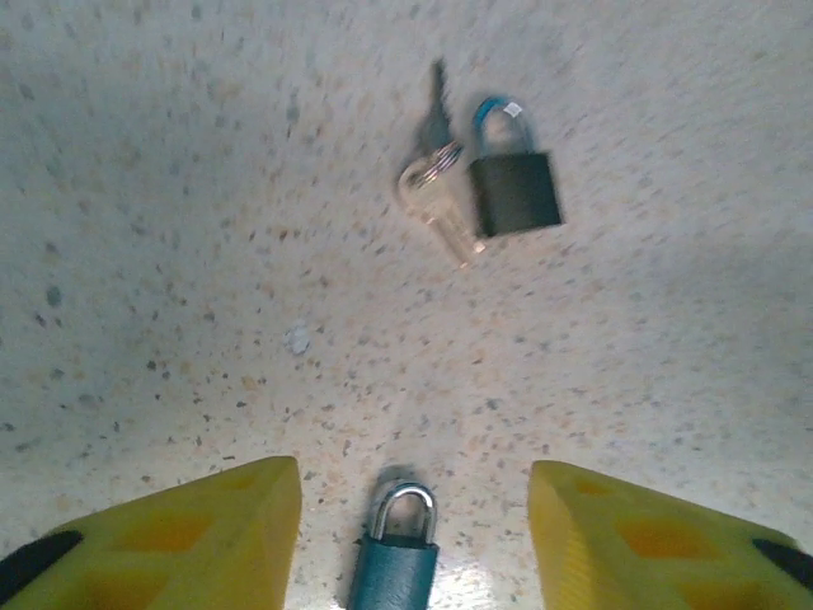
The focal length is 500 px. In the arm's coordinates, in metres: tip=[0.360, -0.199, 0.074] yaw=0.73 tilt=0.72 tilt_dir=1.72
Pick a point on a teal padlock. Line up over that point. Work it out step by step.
Teal padlock: pixel (396, 564)
Spot straight below the gripper: (322, 437)
Gap right in the image: about 0.021 m
Gap up in the image: about -0.036 m
Image right, in the arm's axes = (cos(yaw), sin(yaw)) = (cos(0.73), sin(0.73)) = (0.745, 0.667)
Image up, in the arm's axes = (-sin(yaw), cos(yaw)) = (-0.667, 0.745)
Move = gap right * image right + gap up * image up = 0.021 * (0.745, 0.667) + (-0.036) * (-0.667, 0.745) = (0.040, -0.013) m
New position = tip + move = (0.360, -0.199) + (0.040, -0.013) = (0.400, -0.212) m
Length of the move = sqrt(0.040^2 + (-0.013)^2) = 0.042 m
Lined up before moving (within 0.02 m)? 0.042 >= 0.02, so no
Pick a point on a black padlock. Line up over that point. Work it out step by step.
Black padlock: pixel (512, 177)
Spot straight below the gripper: (322, 437)
Gap right in the image: about 0.062 m
Gap up in the image: about 0.088 m
Image right, in the arm's axes = (cos(yaw), sin(yaw)) = (cos(0.73), sin(0.73)) = (0.745, 0.667)
Image up, in the arm's axes = (-sin(yaw), cos(yaw)) = (-0.667, 0.745)
Move = gap right * image right + gap up * image up = 0.062 * (0.745, 0.667) + 0.088 * (-0.667, 0.745) = (-0.013, 0.107) m
New position = tip + move = (0.360, -0.199) + (-0.013, 0.107) = (0.347, -0.092) m
Length of the move = sqrt((-0.013)^2 + 0.107^2) = 0.108 m
Lined up before moving (within 0.02 m)? 0.108 >= 0.02, so no
